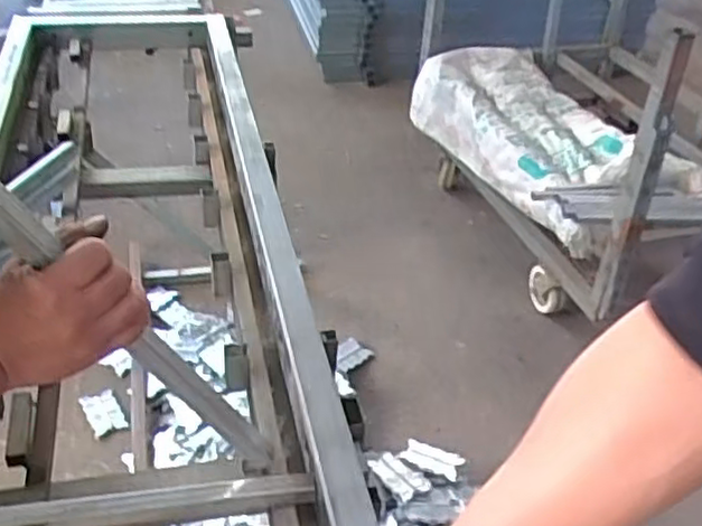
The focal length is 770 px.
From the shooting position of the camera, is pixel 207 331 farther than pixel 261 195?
Yes

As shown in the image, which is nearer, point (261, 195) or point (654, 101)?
point (261, 195)

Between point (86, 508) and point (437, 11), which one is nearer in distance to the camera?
point (86, 508)

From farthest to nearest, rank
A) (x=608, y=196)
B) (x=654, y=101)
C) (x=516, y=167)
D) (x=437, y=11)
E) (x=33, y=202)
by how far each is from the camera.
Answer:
(x=437, y=11) → (x=516, y=167) → (x=608, y=196) → (x=654, y=101) → (x=33, y=202)

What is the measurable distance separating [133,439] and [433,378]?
0.80 metres

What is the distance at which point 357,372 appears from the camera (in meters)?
2.06

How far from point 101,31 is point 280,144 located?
49.68 inches

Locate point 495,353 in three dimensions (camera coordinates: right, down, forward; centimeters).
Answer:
(41.1, 25.7, 221.7)

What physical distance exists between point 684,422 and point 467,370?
5.680 feet

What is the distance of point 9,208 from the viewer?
0.49 metres

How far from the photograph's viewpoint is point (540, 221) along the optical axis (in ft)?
7.26

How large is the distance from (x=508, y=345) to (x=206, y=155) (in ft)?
4.19

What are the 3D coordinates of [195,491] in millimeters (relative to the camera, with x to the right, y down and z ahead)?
(-142, 209, 694)

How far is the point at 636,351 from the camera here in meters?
0.43

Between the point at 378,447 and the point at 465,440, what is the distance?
22.8 cm

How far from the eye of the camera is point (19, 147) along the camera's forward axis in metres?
1.26

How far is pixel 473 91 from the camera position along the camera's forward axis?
2.64 metres

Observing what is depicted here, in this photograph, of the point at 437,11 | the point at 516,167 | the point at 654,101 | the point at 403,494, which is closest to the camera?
the point at 403,494

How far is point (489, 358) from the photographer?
218.9 cm

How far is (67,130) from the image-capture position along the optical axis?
1326 mm

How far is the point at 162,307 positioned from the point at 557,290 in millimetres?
1155

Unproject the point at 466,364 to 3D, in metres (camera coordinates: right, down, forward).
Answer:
(0.319, 0.281, 2.152)

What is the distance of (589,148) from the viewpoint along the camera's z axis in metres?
2.38
